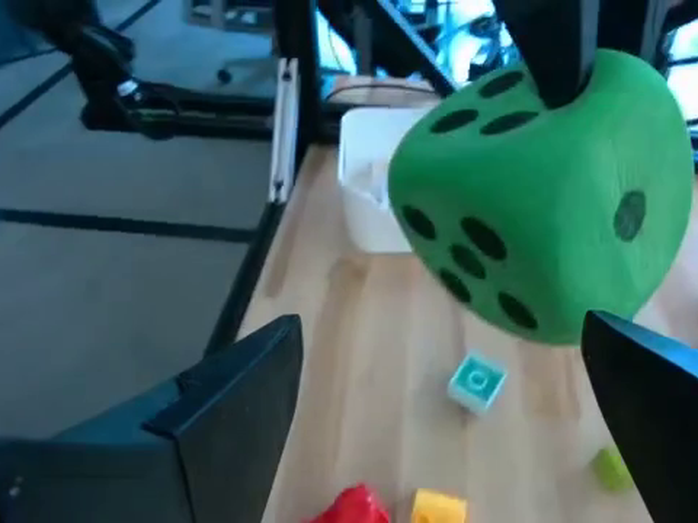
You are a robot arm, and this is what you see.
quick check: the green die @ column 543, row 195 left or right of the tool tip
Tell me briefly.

Right!

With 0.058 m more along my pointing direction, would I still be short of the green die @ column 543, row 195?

No.

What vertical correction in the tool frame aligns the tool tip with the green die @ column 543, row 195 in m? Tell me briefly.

About 0.027 m up.

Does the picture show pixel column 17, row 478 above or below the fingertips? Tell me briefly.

Pixel column 17, row 478 appears below the fingertips in the picture.

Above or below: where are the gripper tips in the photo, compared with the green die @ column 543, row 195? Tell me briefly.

In the photo, the gripper tips are below the green die @ column 543, row 195.

